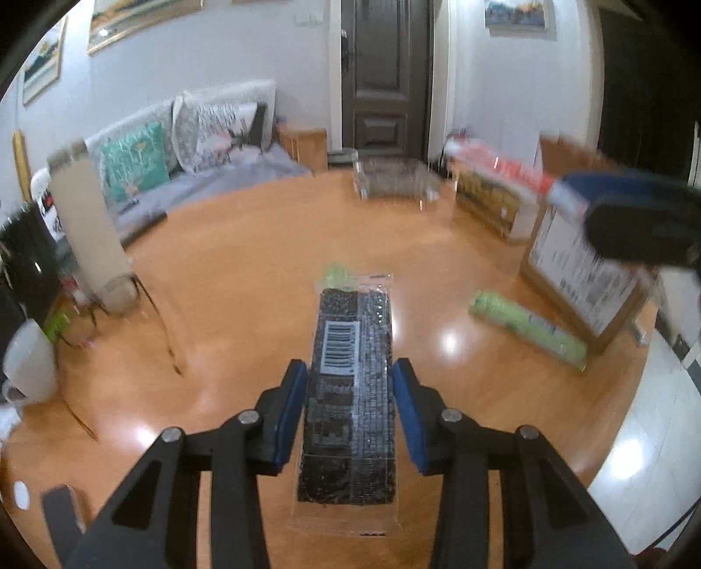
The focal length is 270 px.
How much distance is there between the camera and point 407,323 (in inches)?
9.23

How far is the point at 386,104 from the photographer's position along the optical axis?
176.1 cm

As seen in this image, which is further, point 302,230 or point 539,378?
point 302,230

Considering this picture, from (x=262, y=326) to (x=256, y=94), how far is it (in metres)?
1.532

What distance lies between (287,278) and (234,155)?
127.0cm

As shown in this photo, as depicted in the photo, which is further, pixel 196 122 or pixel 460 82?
pixel 460 82

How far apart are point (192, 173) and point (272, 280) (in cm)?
129.0

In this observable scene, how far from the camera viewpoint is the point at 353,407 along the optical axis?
0.114 metres

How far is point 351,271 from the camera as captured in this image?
0.294 meters

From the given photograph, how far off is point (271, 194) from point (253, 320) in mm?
340

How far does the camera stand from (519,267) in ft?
0.999

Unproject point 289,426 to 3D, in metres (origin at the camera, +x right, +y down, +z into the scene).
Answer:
(-0.021, 0.045, 0.084)

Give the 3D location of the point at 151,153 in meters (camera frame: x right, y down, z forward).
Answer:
(-1.043, -0.751, 0.974)

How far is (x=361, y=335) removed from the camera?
5.54 inches

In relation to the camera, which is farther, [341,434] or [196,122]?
[196,122]

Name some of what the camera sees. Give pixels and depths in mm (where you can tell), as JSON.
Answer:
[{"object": "green cylindrical snack tube", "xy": [528, 329], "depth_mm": 213}, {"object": "round orange wooden tabletop", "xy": [246, 272], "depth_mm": 294}, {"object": "open brown cardboard box", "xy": [583, 280]}, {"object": "white barcode label", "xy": [340, 349], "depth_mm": 136}]

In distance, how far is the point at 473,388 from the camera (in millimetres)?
182

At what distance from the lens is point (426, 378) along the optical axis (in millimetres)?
192
